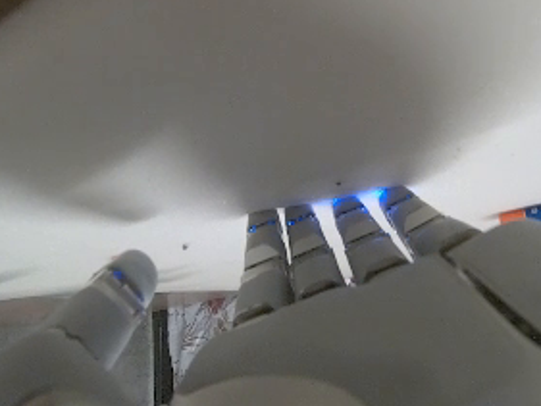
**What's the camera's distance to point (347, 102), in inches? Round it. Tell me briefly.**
3 inches, roughly.

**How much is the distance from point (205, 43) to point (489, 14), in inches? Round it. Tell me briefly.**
It comes to 2 inches.

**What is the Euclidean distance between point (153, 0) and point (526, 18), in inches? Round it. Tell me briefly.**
I'd say 2 inches.

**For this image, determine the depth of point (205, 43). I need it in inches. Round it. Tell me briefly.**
Estimated at 3 inches.

